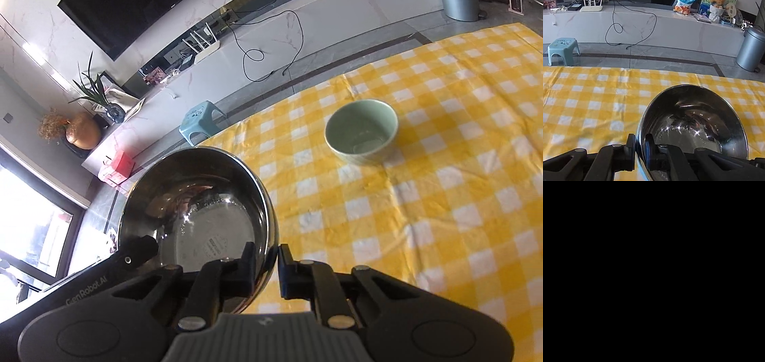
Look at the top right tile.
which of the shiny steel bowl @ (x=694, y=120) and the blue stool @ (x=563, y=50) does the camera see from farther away blue stool
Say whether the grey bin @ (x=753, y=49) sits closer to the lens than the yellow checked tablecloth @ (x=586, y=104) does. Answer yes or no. No.
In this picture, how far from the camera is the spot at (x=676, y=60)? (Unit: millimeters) 1458
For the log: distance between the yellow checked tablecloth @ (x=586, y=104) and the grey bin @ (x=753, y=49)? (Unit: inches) 62.7
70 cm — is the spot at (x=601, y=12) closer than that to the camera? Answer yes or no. No.
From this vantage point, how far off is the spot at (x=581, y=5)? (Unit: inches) 54.9
